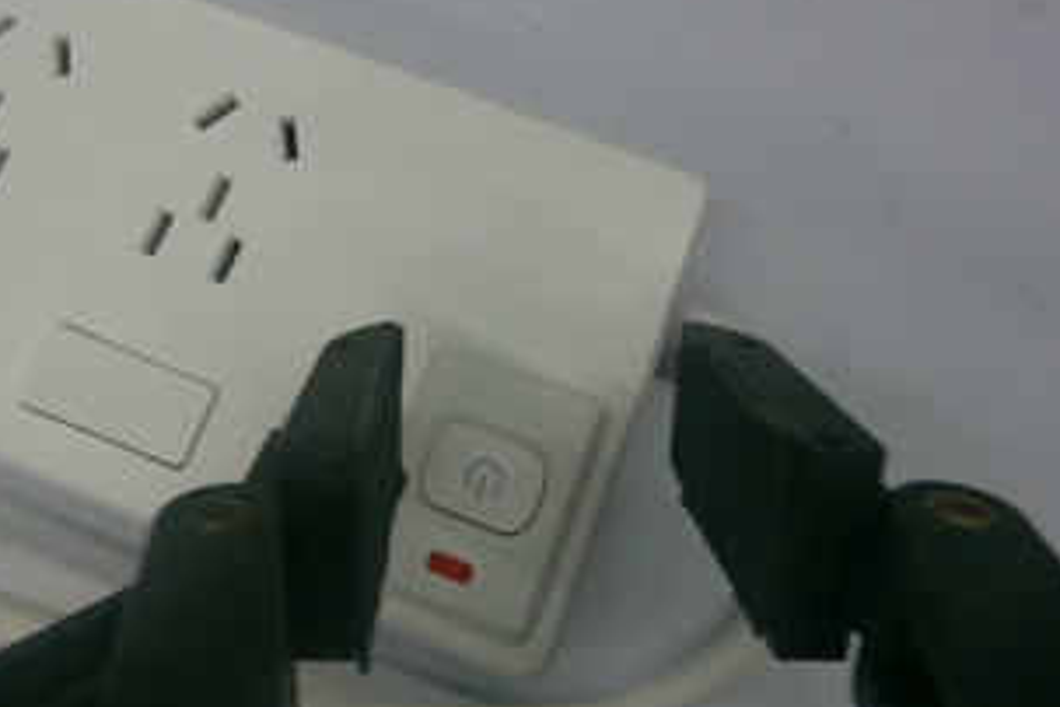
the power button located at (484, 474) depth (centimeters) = 11.3
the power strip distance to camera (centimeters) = 12.6
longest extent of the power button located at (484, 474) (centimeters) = 1.8
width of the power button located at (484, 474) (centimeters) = 1.2
